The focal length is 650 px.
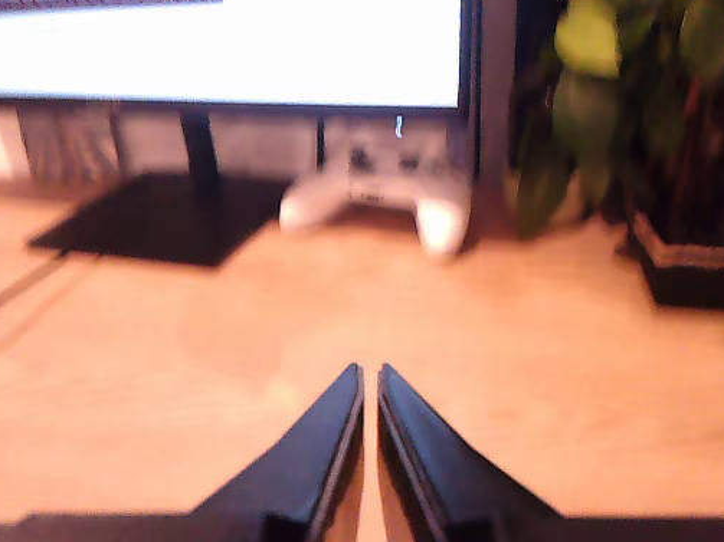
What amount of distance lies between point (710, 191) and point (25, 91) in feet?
1.687

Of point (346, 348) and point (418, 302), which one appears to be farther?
point (418, 302)

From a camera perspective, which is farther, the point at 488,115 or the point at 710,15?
the point at 488,115

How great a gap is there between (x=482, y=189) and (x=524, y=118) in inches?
4.38

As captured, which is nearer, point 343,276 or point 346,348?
point 346,348

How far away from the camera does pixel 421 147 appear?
0.600 m

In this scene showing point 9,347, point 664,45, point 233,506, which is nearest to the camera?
point 233,506

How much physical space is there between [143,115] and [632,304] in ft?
1.236

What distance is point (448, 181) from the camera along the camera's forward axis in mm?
510

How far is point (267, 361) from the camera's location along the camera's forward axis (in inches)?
15.28

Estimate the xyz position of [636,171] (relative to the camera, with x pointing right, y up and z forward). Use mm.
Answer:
(183, 67, 438)

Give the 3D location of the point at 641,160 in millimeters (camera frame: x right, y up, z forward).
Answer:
(188, 75, 442)

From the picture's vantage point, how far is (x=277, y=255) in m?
0.506

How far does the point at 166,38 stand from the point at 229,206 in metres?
0.171

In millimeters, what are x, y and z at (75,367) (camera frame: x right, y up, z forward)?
(-171, -58, 396)

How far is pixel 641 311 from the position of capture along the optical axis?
0.408m

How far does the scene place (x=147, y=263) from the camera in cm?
50.7

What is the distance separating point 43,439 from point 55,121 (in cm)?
42.9

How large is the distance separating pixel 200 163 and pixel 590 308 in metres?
0.377

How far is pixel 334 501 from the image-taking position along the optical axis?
0.090m

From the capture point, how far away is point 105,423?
35.0 cm

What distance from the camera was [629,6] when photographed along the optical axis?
0.355 meters

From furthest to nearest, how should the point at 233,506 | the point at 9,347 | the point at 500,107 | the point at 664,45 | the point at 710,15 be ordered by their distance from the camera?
the point at 500,107, the point at 9,347, the point at 664,45, the point at 710,15, the point at 233,506
